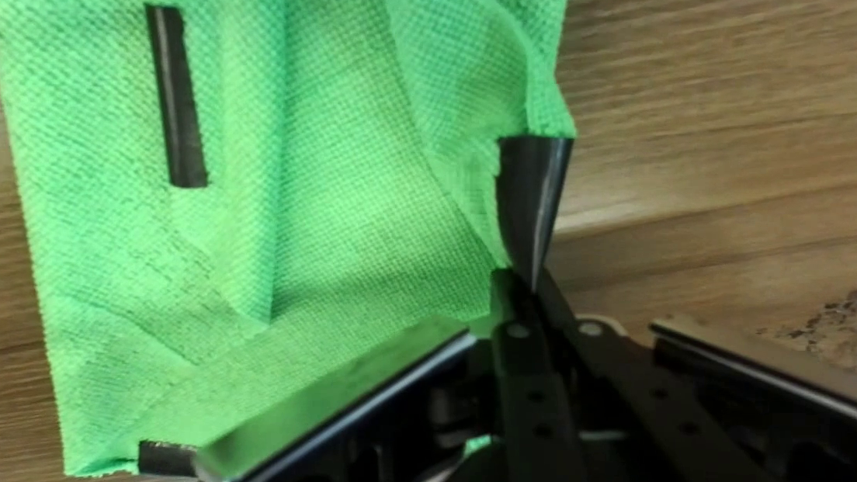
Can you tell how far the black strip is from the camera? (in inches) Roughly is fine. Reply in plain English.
The black strip is at a depth of 5 inches.
